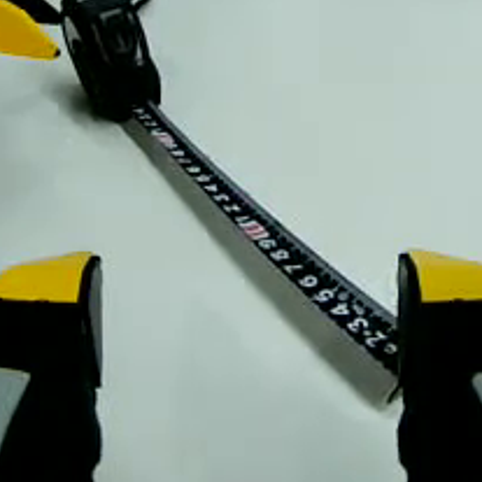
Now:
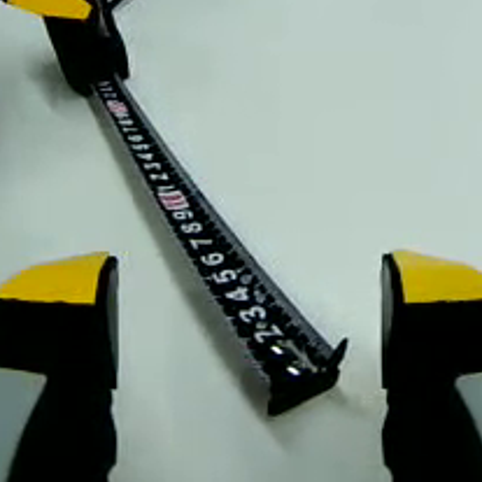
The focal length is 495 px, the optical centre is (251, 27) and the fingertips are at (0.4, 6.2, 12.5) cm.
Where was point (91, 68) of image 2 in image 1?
[127, 94]
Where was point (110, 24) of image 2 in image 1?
[143, 52]
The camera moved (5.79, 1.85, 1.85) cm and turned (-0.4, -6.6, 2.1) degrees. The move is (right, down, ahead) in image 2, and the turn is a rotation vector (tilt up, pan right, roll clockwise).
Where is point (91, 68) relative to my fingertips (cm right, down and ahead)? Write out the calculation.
In image 1: (127, 94)
Lens distortion: small
Corrected for the turn = (127, 94) rotated by (0.4, 6.6, -2.1) degrees = (189, 92)
Disparity in x = 189 - 91 = 98 px
Pixels from centre = 189 - 251 = -62 px
Depth = (focal length · move right - pixels from centre · move ahead) / disparity = (495 · 5.79 - (-62) · 1.85) / 98 = (2866.05 - (-114.7)) / 98 = 2980.75 / 98 = 30.4 cm
Right of the camera ≈ -10.2 cm
Down from the camera ≈ 2.6 cm
Offset = (right, down, depth) - fingertips = (-10.2, 2.6, 30.4) - (0.4, 6.2, 12.5) = (-10.6, -3.6, 17.9) cm
Between the fingers? no
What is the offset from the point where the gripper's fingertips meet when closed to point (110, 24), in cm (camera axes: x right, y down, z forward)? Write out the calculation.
In image 1: (143, 52)
Lens distortion: small
Corrected for the turn = (143, 52) rotated by (0.4, 6.6, -2.1) degrees = (202, 51)
Disparity in x = 202 - 110 = 92 px
Pixels from centre = 202 - 251 = -49 px
Depth = (focal length · move right - pixels from centre · move ahead) / disparity = (495 · 5.79 - (-49) · 1.85) / 92 = (2866.05 - (-90.65)) / 92 = 2956.7 / 92 = 32.1 cm
Right of the camera ≈ -9.5 cm
Down from the camera ≈ -0.2 cm
Offset = (right, down, depth) - fingertips = (-9.5, -0.2, 32.1) - (0.4, 6.2, 12.5) = (-9.9, -6.4, 19.6) cm
Between the fingers? no
